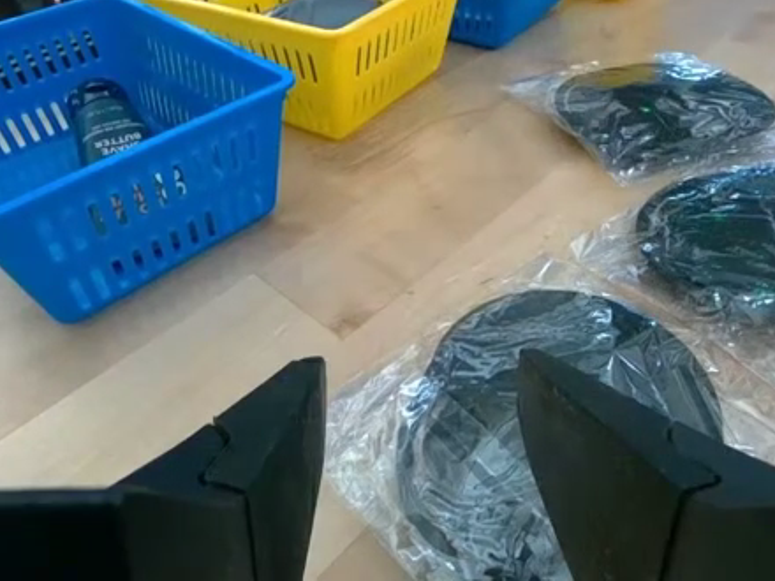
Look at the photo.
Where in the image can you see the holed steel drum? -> I can't see the holed steel drum here.
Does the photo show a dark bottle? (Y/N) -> Y.
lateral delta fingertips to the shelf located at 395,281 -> I don't see the shelf anywhere in the frame.
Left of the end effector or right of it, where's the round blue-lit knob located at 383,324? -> I can't see the round blue-lit knob here.
